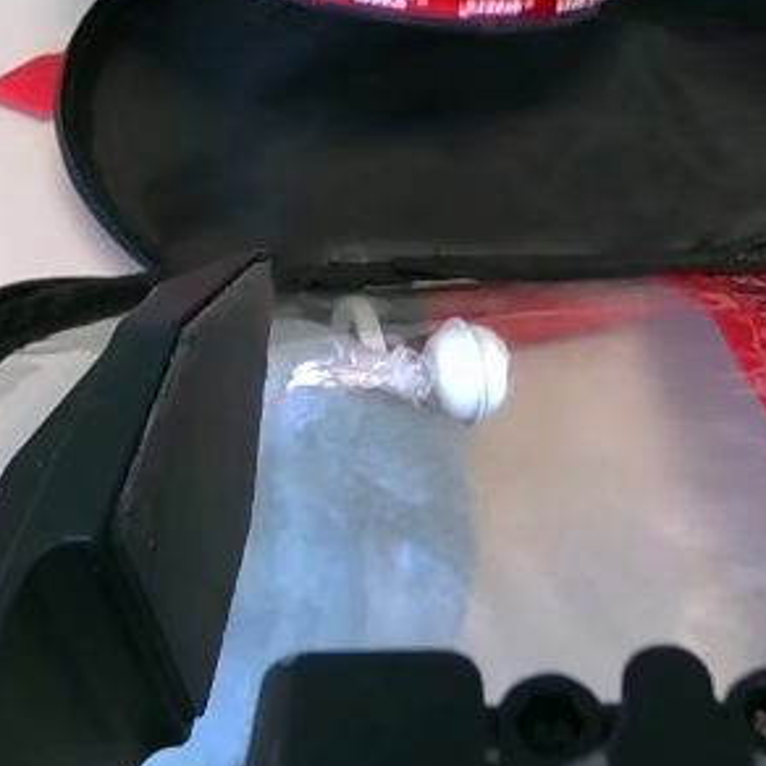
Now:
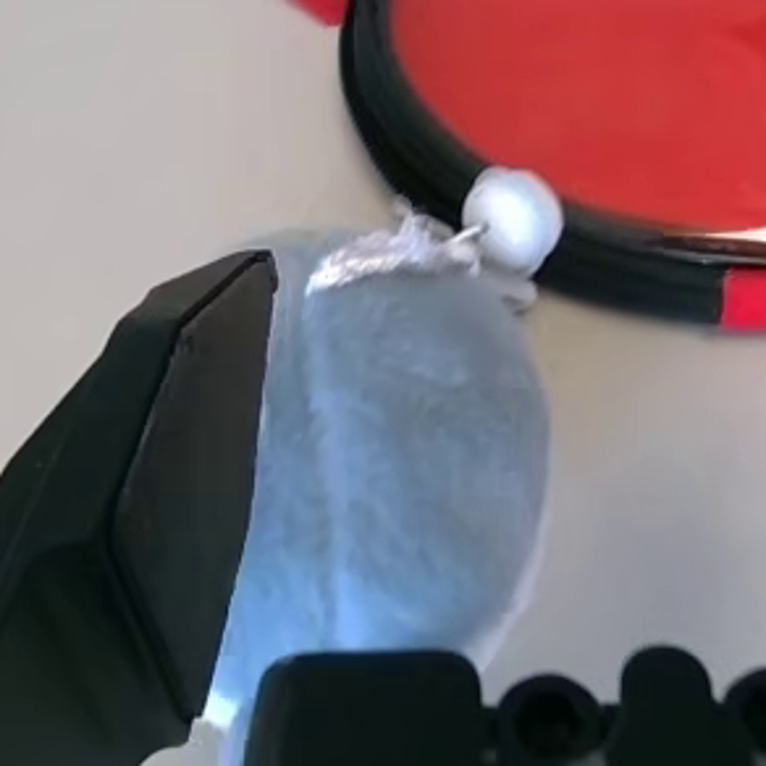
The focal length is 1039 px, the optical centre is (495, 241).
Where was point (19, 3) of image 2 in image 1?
out of view
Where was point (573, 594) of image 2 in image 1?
hidden
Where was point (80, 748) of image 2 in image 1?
on the gripper
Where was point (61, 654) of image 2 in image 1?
on the gripper
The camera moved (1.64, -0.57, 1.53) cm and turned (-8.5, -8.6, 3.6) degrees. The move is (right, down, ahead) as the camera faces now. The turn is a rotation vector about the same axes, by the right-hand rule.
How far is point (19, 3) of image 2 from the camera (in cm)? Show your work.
In image 1: out of view, so can't triangulate
Estimated depth ≈ 28.2 cm
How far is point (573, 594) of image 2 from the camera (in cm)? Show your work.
In image 1: hidden, so can't triangulate
Estimated depth ≈ 19.1 cm
